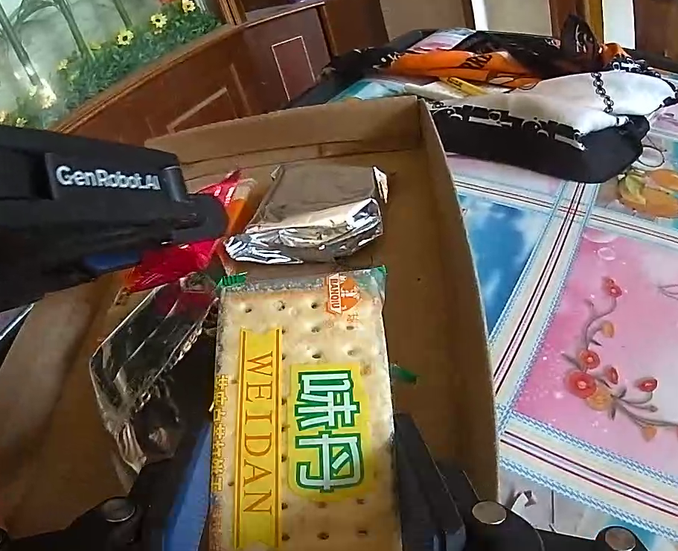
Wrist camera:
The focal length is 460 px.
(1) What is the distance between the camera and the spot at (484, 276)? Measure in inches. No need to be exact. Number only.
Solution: 8
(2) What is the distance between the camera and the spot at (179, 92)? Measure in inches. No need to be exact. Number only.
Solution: 41
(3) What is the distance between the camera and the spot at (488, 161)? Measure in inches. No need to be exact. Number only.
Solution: 11
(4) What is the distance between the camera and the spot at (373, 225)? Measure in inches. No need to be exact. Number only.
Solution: 9
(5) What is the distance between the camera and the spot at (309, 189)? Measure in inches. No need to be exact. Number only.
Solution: 9
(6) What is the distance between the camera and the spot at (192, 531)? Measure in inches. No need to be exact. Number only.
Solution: 3
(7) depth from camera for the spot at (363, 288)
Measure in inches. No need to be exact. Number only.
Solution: 5
